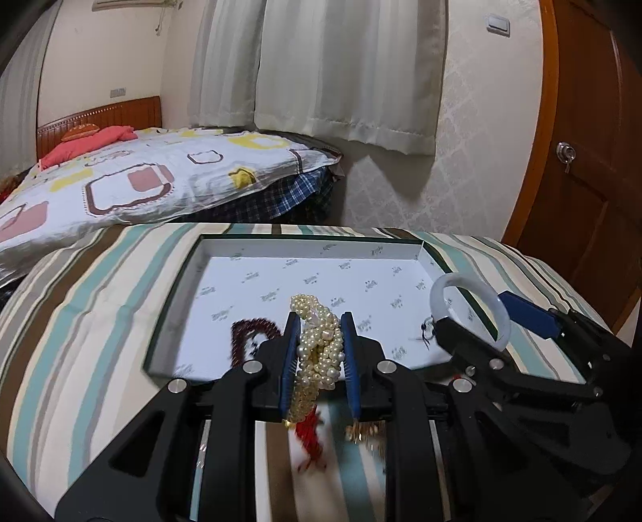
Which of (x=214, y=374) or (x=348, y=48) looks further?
(x=348, y=48)

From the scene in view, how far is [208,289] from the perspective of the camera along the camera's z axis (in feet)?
0.879

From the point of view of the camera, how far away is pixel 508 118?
537mm

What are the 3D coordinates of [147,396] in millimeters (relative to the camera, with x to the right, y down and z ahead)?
(-144, 115, 145)

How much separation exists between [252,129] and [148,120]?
5.300 ft

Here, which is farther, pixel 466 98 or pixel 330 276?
pixel 466 98

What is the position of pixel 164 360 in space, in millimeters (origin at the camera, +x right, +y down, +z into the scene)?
(-135, 87, 169)

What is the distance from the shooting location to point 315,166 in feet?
2.891

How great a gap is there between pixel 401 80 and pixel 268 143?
559mm

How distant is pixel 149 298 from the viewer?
0.774 feet

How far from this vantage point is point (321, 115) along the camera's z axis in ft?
2.684

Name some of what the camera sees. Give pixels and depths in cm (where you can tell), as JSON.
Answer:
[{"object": "bunched pearl strand", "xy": [318, 353]}, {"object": "red tassel", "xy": [310, 441], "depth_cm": 14.1}]

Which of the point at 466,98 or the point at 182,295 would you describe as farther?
the point at 466,98

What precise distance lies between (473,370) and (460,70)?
92.7cm

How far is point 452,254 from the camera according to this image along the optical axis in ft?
1.315

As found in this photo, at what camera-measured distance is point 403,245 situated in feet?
1.187

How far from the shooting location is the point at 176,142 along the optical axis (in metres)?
0.913

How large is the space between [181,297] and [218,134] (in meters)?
1.211
